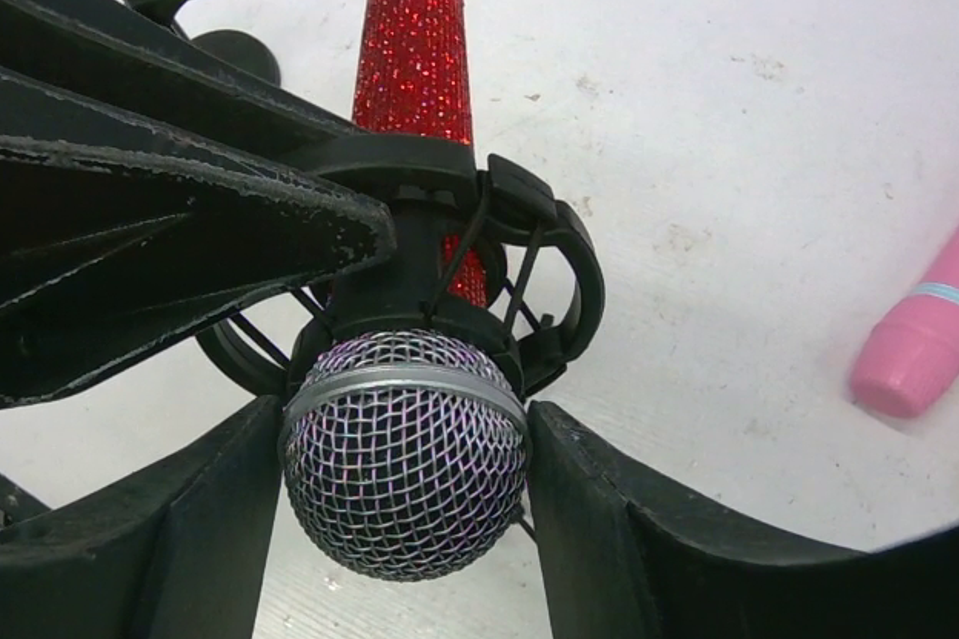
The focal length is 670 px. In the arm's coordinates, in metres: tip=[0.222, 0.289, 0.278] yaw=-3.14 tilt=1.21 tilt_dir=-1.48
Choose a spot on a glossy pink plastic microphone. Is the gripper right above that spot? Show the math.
Glossy pink plastic microphone: at (912, 361)
Spot straight below the gripper: (402, 410)
Error right in the image ≈ 0.215 m
Error up in the image ≈ 0.066 m
Image right, in the arm's axes = (cos(yaw), sin(yaw)) = (cos(-3.14), sin(-3.14)) = (-1.000, -0.002)
Image up, in the arm's axes = (-sin(yaw), cos(yaw)) = (0.002, -1.000)
Move = error right × image right + error up × image up = 0.215 × (-1.000, -0.002) + 0.066 × (0.002, -1.000) = (-0.215, -0.066) m
Goal = tip + move = (0.222, 0.289) + (-0.215, -0.066) = (0.007, 0.223) m
Distance to move = √((-0.215)² + (-0.066)²) = 0.225 m
Lined up (within 0.02 m)? 0.225 ≥ 0.02, so no
